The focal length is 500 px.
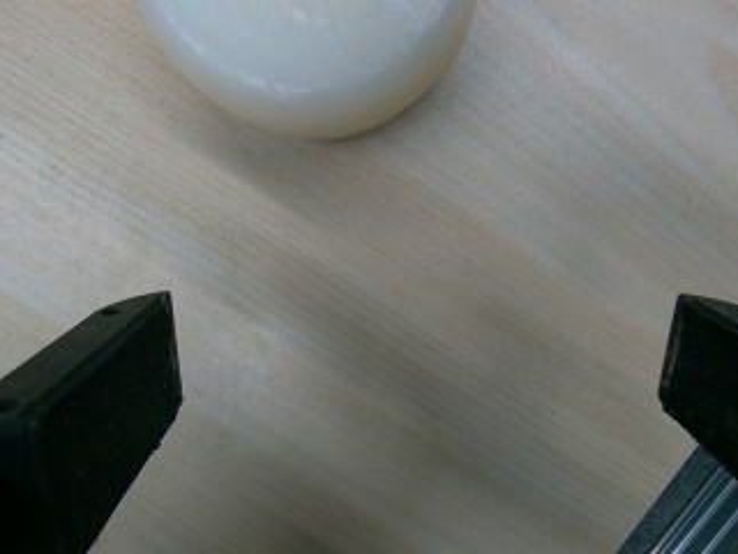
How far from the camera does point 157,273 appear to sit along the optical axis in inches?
5.15

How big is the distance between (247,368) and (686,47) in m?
0.14

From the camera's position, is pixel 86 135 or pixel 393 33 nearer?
pixel 393 33

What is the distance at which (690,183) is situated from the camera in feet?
0.42

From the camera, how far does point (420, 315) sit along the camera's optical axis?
0.13 meters

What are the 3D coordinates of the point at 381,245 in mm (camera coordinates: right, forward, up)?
(3, 131, 8)

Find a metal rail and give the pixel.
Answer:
(736, 490)

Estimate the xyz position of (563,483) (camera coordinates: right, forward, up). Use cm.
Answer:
(5.6, 14.2, -5.9)

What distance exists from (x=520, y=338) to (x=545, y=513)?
0.05 meters

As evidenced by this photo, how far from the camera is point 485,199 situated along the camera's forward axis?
0.13 meters

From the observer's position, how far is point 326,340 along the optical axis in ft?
0.44

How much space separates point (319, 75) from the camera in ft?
0.29

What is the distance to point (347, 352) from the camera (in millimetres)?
135

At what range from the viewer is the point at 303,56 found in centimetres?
8.7

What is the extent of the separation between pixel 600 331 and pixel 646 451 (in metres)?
0.04

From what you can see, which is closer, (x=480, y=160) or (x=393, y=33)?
(x=393, y=33)

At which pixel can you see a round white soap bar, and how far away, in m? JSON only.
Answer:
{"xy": [307, 58], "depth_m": 0.087}
